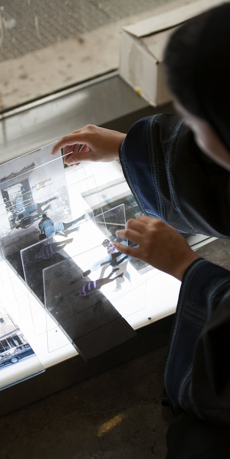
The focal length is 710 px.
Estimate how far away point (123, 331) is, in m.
1.58
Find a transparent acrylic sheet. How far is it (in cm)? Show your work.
Position in the image: (56, 248)
Opposite edges: (34, 332), (91, 178)
Span in pixels = √((91 − 34)² + (332 − 178)²) = 164 px
Real span ≈ 33.1 cm
Distance = focal length × real span ÷ span in pixels = 710 × 33.1 ÷ 164 = 143.3 cm
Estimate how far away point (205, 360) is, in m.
1.20
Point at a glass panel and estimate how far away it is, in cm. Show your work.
Position in the image: (93, 281)
Opposite edges: (51, 350), (123, 205)
Span in pixels = √((123 − 51)² + (350 − 205)²) = 162 px
Real span ≈ 33.9 cm
Distance = focal length × real span ÷ span in pixels = 710 × 33.9 ÷ 162 = 148.6 cm
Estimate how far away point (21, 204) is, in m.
1.46
